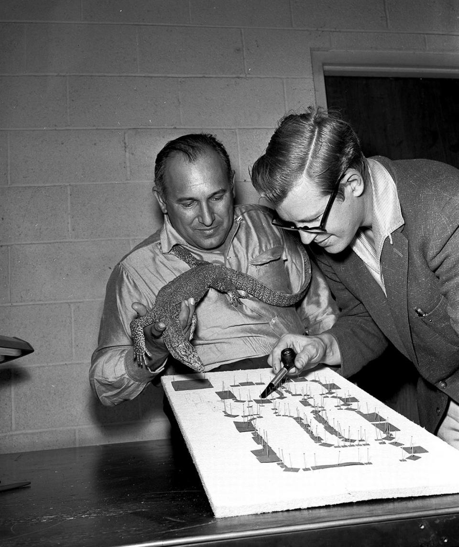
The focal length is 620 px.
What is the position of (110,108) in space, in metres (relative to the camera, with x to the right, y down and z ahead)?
(-0.51, -0.71, 2.67)

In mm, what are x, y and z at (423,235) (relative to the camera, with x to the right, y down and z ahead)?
(444, -87, 1425)

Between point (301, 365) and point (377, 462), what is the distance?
0.58 metres

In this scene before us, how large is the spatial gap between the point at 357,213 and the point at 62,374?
60.9 inches

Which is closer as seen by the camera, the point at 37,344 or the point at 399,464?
the point at 399,464

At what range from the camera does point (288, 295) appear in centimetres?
196

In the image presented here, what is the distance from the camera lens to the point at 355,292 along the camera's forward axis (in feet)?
5.72

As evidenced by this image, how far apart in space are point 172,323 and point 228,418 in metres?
0.35

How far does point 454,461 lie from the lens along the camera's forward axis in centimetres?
101

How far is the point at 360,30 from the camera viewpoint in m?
2.95

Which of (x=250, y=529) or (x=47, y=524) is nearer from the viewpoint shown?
(x=250, y=529)

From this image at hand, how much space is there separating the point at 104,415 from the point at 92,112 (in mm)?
1282

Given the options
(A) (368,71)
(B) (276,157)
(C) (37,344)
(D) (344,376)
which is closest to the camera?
(B) (276,157)

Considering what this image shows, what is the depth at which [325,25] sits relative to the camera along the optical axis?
2914 millimetres

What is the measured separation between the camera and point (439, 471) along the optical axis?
98 cm

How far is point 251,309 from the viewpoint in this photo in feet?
6.34

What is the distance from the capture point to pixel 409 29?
2994mm

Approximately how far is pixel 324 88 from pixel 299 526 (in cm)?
241

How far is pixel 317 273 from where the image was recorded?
82.7 inches

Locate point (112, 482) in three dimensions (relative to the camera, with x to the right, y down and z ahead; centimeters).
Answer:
(-25, 45, 133)

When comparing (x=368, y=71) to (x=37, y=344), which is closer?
(x=37, y=344)

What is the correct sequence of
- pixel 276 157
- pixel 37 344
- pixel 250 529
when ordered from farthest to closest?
pixel 37 344
pixel 276 157
pixel 250 529

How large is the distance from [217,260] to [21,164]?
1.09 metres
